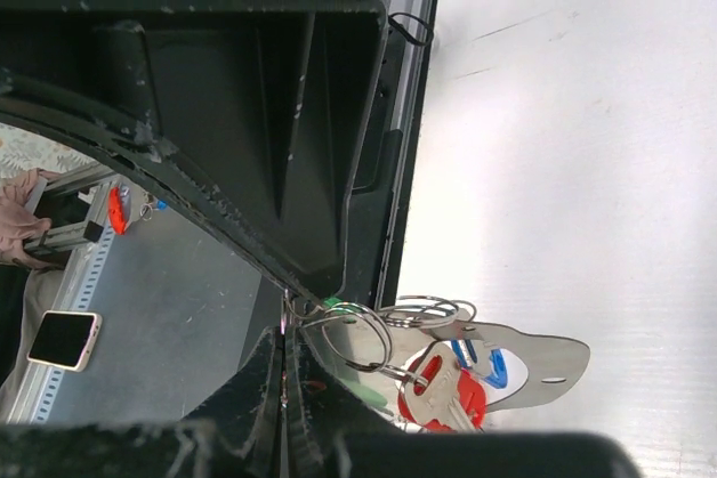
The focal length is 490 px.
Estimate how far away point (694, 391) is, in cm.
25.5
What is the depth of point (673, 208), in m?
0.296
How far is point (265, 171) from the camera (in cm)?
12.3
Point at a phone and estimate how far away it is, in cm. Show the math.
Location: (62, 348)
Opposite edges: (57, 366), (71, 312)
Apparent size = √((71 − 57)² + (366 − 312)²) = 56 px
Actual size ≈ 7.8 cm
Depth = focal length × actual size / apparent size = 490 × 7.8 / 56 = 68.2 cm
